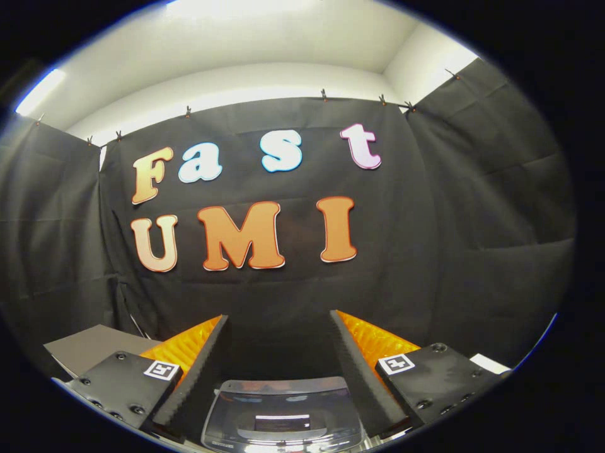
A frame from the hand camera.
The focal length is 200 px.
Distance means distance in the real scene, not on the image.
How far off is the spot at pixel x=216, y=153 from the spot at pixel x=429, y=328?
Roughly 155.8 centimetres in a straight line.
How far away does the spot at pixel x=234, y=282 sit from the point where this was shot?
Around 84.0 centimetres.
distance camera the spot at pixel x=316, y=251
Approximately 88.1 centimetres.
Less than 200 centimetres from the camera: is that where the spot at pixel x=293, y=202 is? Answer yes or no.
yes
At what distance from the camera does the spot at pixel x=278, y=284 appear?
Somewhere near 85.7 centimetres.
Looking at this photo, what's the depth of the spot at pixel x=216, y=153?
It's about 88.9 centimetres away.
